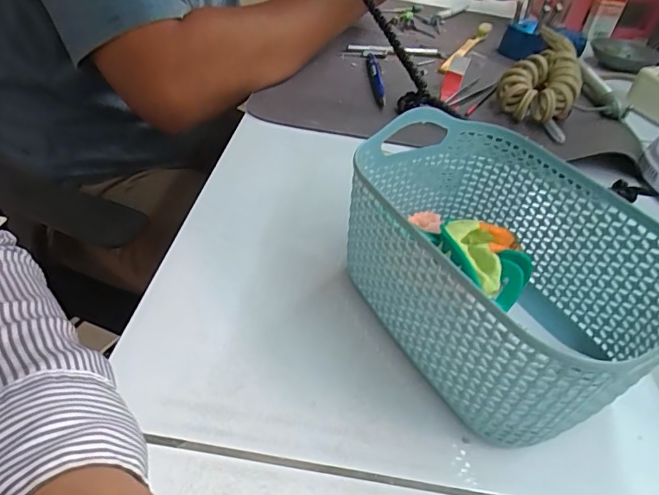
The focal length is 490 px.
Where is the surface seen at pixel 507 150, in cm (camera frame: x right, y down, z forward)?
(10.7, -5.8, 29.7)

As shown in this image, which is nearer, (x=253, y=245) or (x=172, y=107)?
(x=253, y=245)

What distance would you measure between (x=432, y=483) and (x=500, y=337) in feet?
0.26

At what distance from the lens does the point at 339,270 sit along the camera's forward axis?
0.31m

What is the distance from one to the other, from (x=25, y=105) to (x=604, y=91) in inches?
26.15

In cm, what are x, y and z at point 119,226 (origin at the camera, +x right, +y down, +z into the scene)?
(-24.0, -2.4, 55.7)

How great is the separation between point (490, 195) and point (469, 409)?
147 mm

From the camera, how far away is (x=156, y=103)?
1.506 ft

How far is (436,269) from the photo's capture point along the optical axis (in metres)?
0.21

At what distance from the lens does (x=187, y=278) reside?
293mm

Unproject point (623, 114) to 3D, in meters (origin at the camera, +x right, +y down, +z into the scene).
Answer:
(0.305, -0.138, 0.517)

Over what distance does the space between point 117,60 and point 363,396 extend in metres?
0.37

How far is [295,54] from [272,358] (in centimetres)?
33.8

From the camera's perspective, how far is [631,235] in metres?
0.25

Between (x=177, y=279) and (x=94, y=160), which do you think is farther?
(x=94, y=160)

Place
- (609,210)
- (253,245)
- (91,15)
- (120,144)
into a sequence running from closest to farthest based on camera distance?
(609,210), (253,245), (91,15), (120,144)

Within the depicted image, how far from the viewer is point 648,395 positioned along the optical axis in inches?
10.19

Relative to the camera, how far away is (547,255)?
29.5cm

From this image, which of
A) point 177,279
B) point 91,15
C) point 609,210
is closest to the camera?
point 609,210

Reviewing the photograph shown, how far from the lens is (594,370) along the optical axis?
0.17m

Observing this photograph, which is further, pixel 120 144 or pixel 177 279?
pixel 120 144

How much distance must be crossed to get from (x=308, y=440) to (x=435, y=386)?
0.07 metres

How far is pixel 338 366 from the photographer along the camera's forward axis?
0.851 ft
